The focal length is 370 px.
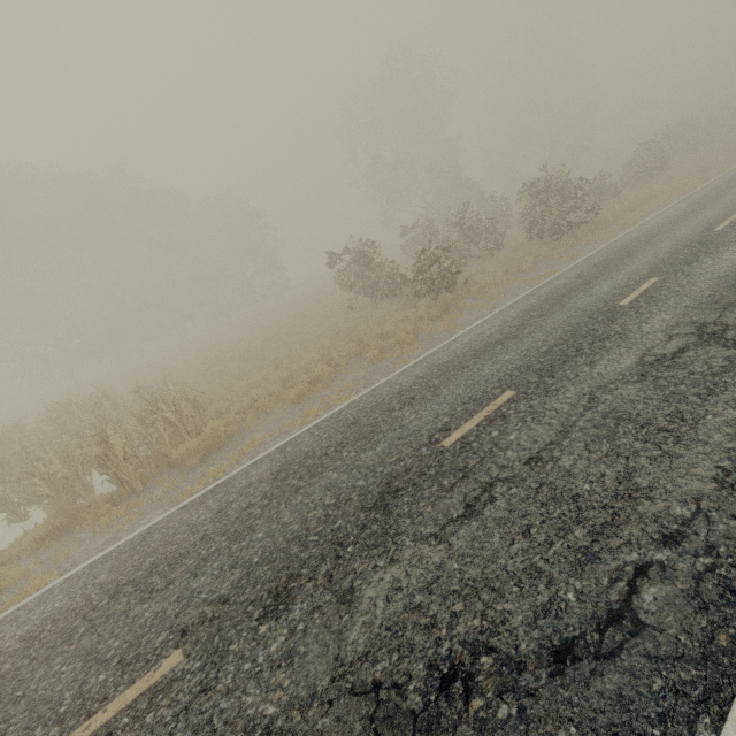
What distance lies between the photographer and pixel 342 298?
26.7 m

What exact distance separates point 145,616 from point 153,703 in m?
1.30

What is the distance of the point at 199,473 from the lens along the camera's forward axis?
28.1 feet

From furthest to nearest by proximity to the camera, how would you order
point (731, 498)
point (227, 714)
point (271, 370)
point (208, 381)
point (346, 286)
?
1. point (346, 286)
2. point (208, 381)
3. point (271, 370)
4. point (731, 498)
5. point (227, 714)

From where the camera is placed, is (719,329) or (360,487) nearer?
(360,487)

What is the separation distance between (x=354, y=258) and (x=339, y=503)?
14.7 meters

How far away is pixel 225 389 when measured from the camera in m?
13.3

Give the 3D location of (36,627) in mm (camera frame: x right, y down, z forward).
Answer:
(-4719, 3689, 5234)

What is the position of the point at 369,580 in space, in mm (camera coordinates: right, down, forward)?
(19, 2294, 3979)

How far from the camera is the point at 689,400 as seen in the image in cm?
486

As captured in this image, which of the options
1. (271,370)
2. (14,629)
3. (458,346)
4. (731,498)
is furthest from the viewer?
(271,370)

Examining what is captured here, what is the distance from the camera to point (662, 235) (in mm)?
12453

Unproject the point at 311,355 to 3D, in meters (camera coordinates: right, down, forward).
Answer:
(-2.12, -0.45, 13.71)

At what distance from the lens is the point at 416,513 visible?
463cm

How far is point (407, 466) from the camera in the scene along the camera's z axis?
18.3 ft

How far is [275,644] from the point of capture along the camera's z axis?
144 inches

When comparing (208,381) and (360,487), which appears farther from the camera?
(208,381)

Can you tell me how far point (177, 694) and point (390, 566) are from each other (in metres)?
2.34

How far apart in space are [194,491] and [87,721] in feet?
14.3

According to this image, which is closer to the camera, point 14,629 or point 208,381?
point 14,629

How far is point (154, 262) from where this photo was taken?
1266 inches

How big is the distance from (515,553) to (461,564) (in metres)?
0.55
